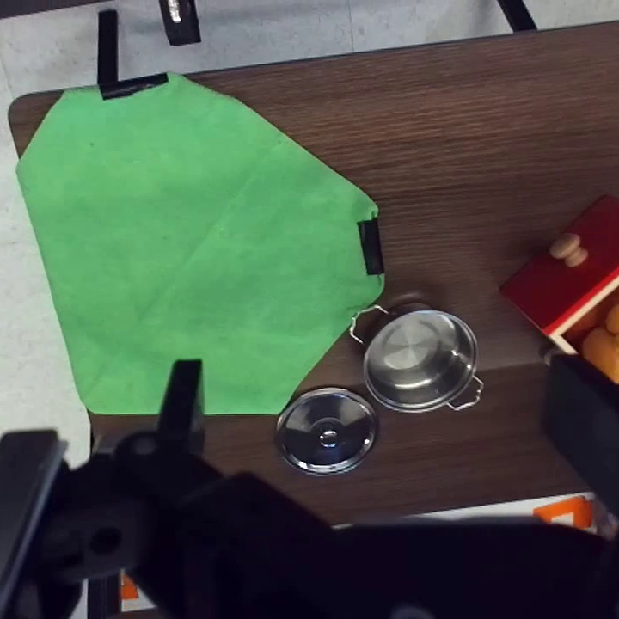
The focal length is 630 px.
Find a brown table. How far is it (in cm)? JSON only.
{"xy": [520, 113], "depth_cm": 46.9}
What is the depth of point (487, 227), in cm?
50.7
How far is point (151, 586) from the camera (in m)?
0.109
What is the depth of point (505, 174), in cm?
48.9
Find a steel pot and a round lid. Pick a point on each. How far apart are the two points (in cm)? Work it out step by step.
Steel pot: at (419, 359), depth ≈ 54.8 cm
Round lid: at (327, 432), depth ≈ 57.6 cm
Offset in the image plane ≈ 10.3 cm
Depth offset = 57.6 - 54.8 = 2.8 cm
Distance = sqrt(offset in the image plane^2 + depth offset^2) = sqrt(10.3^2 + 2.8^2) = 10.7 cm
